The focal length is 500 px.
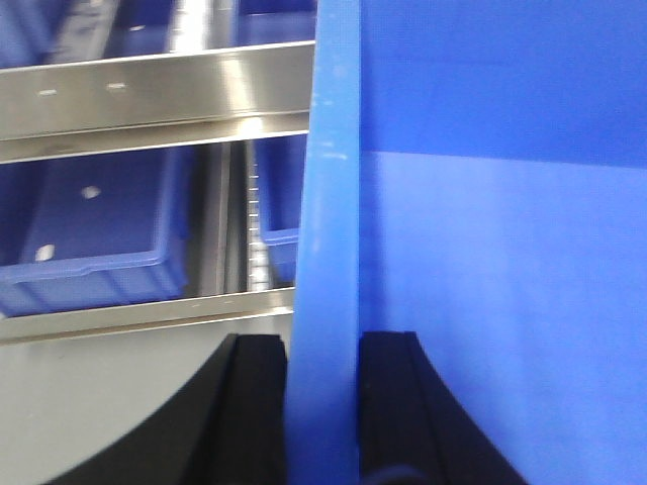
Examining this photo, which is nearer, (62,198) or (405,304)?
(405,304)

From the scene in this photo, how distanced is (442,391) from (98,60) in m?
0.407

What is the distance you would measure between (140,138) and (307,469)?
444 millimetres

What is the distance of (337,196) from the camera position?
14.7 cm

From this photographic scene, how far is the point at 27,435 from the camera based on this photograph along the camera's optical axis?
1.063 m

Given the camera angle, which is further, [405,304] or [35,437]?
[35,437]

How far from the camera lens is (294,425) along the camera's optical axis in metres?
0.098

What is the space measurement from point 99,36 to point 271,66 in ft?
0.545

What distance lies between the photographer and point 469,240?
0.317m

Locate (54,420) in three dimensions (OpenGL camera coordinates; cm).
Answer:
(-54.9, -42.2, -107.5)

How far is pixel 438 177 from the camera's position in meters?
0.338

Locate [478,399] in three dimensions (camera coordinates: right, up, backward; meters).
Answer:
(0.091, -0.097, -0.275)

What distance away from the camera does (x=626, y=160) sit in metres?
0.340

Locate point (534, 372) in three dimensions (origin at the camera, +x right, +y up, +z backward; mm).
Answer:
(124, -84, -282)

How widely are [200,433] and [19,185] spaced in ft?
3.380

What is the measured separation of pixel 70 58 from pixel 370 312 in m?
0.348

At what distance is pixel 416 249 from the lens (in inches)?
12.31

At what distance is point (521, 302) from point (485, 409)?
68mm

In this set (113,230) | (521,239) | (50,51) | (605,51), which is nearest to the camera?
(605,51)

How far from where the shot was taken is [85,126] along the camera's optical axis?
0.468 m

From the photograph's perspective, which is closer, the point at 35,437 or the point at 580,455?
the point at 580,455

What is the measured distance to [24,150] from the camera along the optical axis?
0.478m

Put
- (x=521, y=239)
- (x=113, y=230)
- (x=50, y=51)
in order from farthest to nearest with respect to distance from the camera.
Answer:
(x=113, y=230)
(x=50, y=51)
(x=521, y=239)
